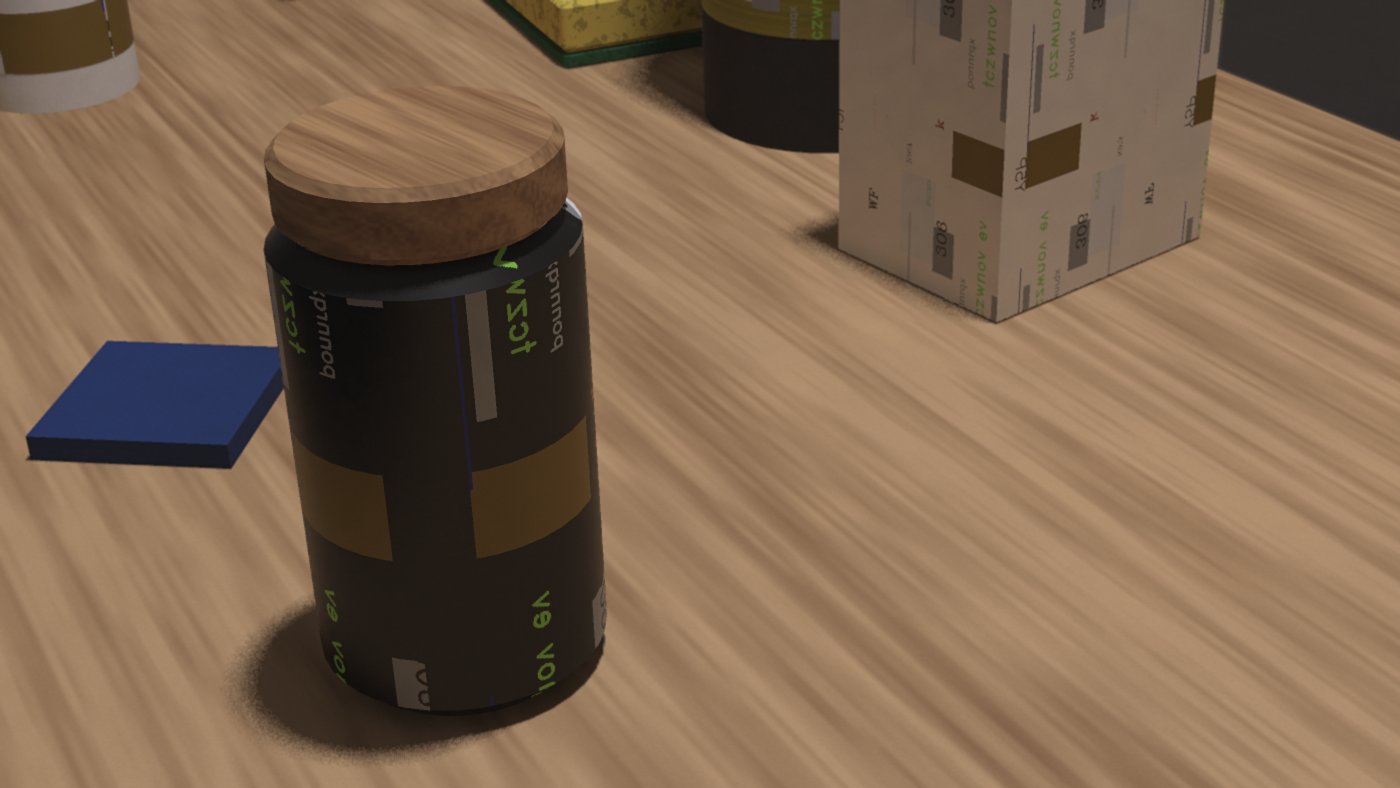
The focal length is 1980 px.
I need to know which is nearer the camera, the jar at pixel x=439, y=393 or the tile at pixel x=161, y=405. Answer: jar
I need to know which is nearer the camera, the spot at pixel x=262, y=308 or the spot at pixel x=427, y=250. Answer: spot at pixel x=427, y=250
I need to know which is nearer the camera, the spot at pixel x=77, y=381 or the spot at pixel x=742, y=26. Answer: spot at pixel x=77, y=381
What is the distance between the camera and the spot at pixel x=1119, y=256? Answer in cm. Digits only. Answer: 57.9
